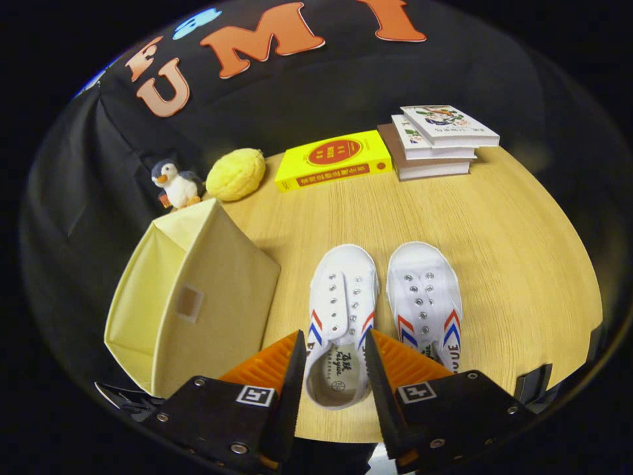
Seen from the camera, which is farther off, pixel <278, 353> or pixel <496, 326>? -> pixel <496, 326>
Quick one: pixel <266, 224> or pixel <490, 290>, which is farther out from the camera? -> pixel <266, 224>
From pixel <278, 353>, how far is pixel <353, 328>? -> approx. 4.8 inches
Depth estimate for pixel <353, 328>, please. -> approx. 8.2 inches
